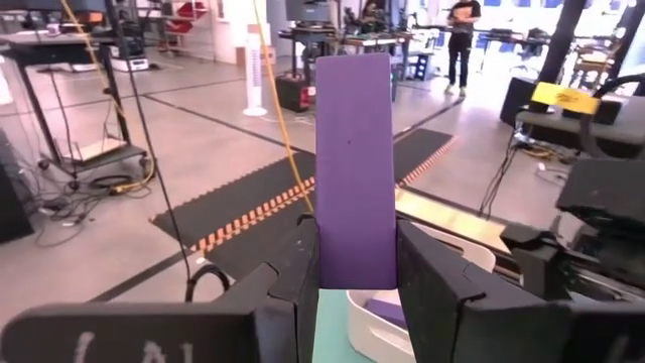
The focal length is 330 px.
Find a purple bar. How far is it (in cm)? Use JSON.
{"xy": [355, 171], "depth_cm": 10.3}
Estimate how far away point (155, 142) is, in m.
3.059
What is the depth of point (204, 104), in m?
4.225
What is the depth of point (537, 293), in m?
0.226
